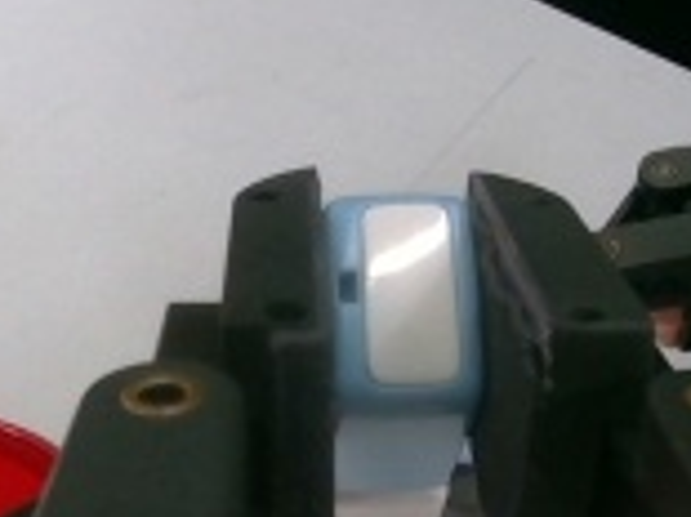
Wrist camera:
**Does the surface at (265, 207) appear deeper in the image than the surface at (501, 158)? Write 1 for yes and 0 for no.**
0

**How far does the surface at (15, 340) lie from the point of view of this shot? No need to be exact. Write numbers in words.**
twenty-five centimetres

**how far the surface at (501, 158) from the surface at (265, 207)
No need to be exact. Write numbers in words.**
twenty-seven centimetres

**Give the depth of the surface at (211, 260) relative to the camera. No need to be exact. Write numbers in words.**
twenty-nine centimetres

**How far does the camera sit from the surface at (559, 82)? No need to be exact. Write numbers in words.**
forty-three centimetres

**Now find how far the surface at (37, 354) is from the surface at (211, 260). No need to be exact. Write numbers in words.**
six centimetres

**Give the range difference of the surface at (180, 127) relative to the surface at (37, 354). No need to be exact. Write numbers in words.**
nine centimetres

